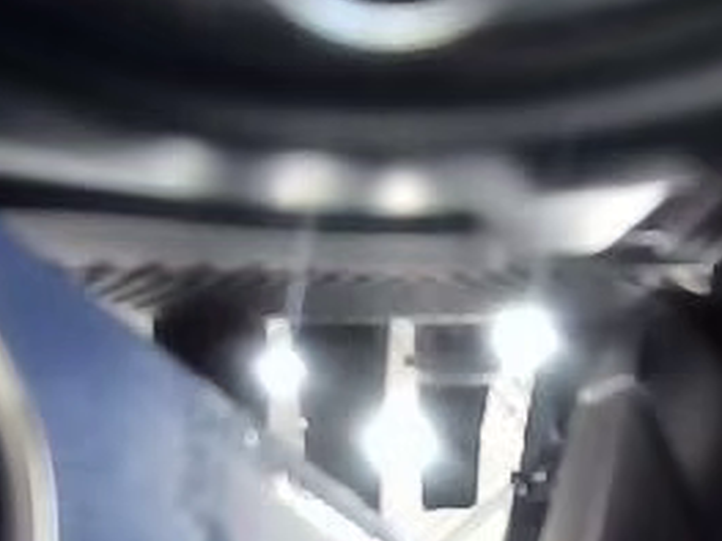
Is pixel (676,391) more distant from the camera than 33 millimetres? Yes.
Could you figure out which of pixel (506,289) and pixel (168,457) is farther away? Pixel (506,289).
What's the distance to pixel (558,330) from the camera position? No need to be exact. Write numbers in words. Ninety-six millimetres.
